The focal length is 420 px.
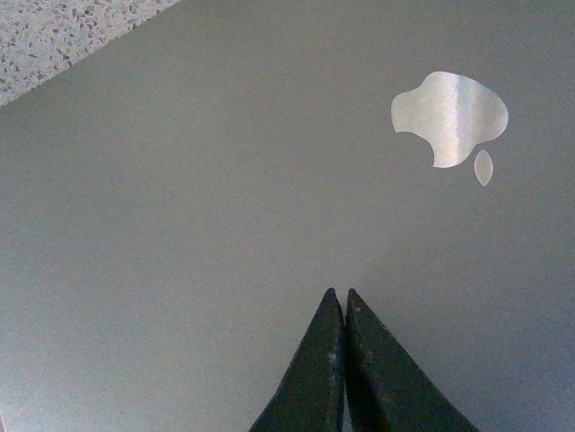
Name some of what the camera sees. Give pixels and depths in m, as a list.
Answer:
- lid (224,200): 0.133 m

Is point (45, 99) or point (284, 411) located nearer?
point (284, 411)

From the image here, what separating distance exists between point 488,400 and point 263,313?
6.2cm

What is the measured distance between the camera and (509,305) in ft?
0.34

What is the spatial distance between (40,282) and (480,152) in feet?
0.47

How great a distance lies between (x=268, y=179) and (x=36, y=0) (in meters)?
0.14

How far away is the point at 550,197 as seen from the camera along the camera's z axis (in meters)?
0.11

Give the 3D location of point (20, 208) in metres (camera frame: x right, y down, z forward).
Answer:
(-0.095, -0.003, 0.150)

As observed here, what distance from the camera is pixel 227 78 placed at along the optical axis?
15.5 cm

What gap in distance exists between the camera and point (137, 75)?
166mm

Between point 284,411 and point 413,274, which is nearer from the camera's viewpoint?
point 284,411

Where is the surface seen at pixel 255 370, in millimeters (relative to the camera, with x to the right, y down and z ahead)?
(-9, 43, 117)

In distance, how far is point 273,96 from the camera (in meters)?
0.14

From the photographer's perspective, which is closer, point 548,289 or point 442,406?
point 442,406

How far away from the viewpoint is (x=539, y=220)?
0.11 meters

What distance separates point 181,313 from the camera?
0.12 m

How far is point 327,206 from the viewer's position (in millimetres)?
125

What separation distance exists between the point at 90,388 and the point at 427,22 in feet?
0.52
